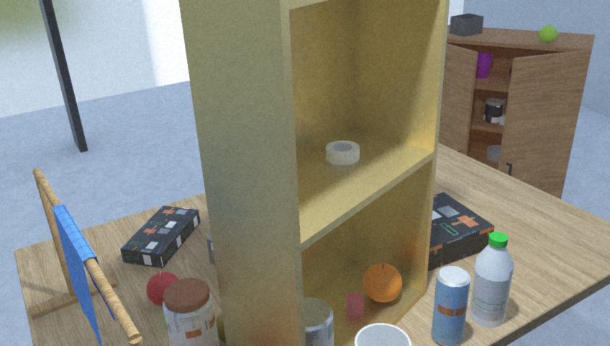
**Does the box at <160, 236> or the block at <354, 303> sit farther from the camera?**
The box.

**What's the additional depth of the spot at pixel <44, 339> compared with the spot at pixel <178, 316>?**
~15.0 cm.

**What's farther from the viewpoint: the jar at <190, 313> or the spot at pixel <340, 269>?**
The spot at pixel <340, 269>.

